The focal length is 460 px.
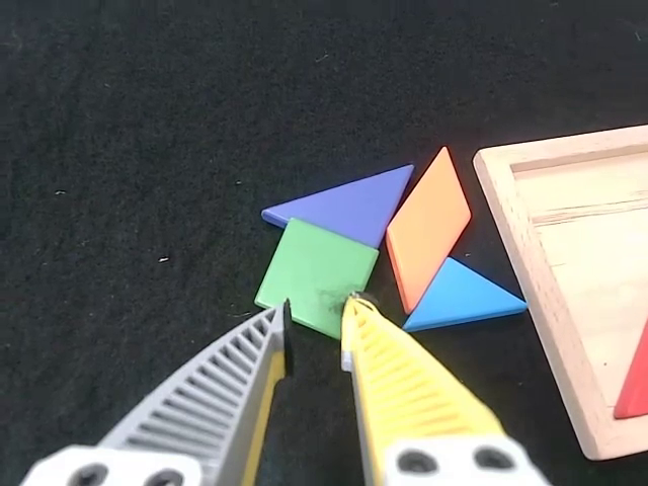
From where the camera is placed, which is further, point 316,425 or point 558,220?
point 558,220

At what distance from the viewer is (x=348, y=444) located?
151mm

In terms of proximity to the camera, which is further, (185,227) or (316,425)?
(185,227)

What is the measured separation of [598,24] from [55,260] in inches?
10.69

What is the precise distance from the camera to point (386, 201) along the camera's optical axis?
17.9cm

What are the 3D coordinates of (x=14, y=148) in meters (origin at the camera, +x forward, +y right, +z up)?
(0.195, -0.126, 0.038)

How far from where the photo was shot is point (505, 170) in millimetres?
188

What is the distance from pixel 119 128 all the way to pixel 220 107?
4.4cm

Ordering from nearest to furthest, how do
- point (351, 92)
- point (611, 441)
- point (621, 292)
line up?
point (611, 441), point (621, 292), point (351, 92)

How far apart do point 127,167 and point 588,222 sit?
0.616ft

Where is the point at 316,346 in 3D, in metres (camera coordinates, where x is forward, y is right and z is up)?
(0.163, 0.001, -0.039)

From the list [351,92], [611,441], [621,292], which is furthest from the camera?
[351,92]

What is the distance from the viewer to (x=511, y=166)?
0.191 meters

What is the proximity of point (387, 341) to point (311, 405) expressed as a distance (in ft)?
0.183

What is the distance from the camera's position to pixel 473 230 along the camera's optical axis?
0.602 feet

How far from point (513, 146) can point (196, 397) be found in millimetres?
162

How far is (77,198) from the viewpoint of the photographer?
18.5 centimetres

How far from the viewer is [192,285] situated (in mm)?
171

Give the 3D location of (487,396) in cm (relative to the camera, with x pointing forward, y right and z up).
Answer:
(15.7, 5.9, -5.4)

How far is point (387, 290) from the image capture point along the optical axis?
17.1cm

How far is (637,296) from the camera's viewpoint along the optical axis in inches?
6.74

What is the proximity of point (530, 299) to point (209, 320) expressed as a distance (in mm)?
116

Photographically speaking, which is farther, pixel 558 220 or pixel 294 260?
pixel 558 220
